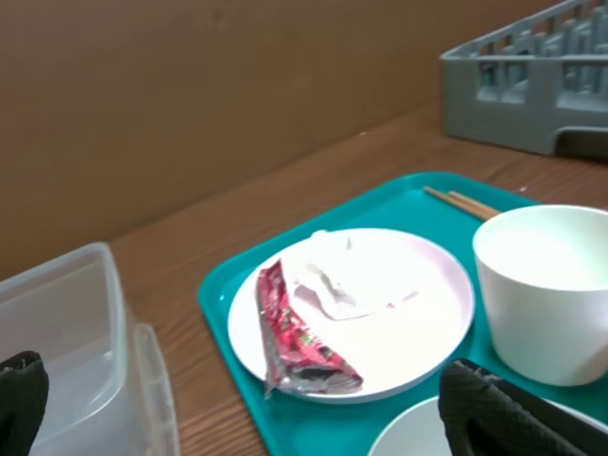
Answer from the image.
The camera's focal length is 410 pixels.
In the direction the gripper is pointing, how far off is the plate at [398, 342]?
Close to 6.2 inches.
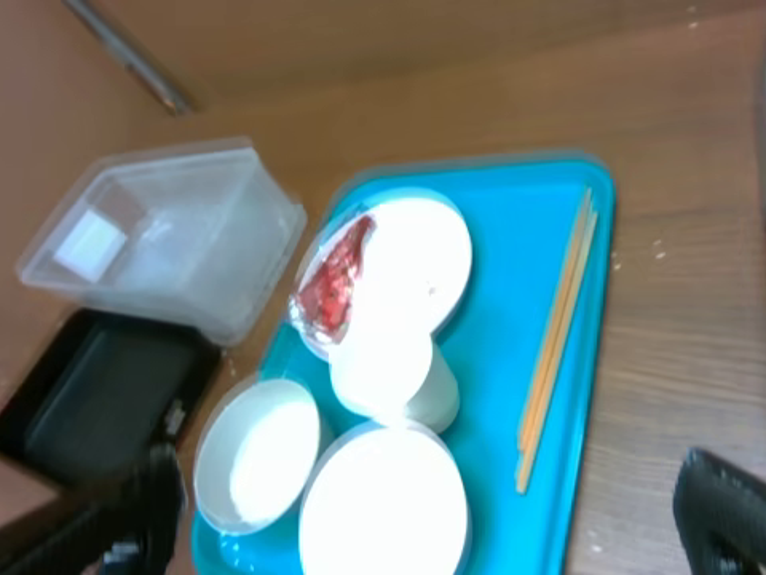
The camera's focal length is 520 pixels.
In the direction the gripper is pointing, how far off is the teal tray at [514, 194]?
Close to 16.6 inches.
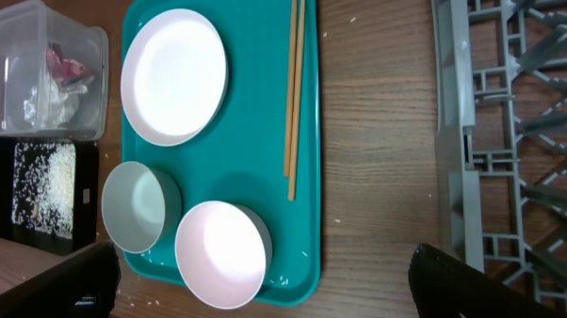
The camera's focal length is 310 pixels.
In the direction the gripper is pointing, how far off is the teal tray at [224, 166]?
Close to 10.9 inches.
